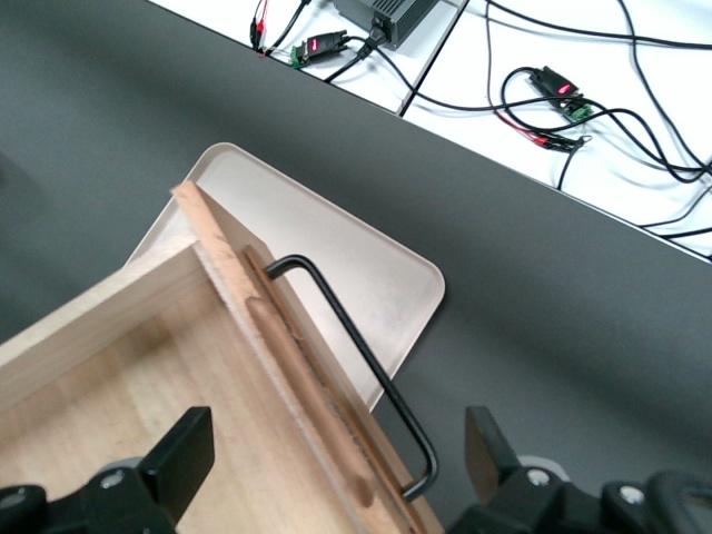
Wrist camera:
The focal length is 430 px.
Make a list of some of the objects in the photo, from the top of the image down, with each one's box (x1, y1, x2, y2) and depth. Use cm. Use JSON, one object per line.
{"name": "black power adapter", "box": [290, 30, 350, 69], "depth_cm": 59.6}
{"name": "black power adapter", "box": [530, 67, 592, 122], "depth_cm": 54.5}
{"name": "beige plastic tray", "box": [131, 144, 445, 408], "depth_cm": 53.3}
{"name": "wooden drawer", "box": [0, 182, 443, 534], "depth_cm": 25.7}

